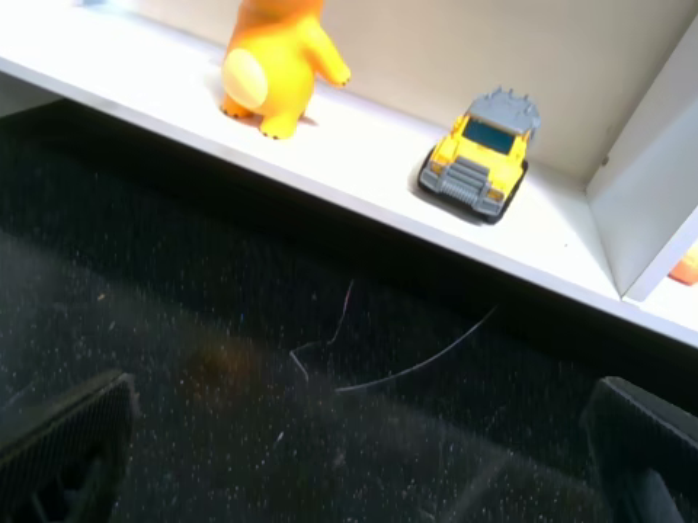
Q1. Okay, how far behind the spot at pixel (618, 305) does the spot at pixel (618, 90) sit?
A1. Around 10.4cm, I think.

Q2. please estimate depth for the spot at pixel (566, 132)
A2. 42.7cm, roughly.

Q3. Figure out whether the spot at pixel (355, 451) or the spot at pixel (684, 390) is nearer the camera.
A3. The spot at pixel (355, 451) is in front.

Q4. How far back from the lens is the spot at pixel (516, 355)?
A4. Roughly 36.6cm from the viewpoint.

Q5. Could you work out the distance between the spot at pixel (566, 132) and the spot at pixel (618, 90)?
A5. My estimate is 5.0cm.

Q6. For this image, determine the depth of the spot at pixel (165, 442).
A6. It's roughly 23.7cm from the lens.

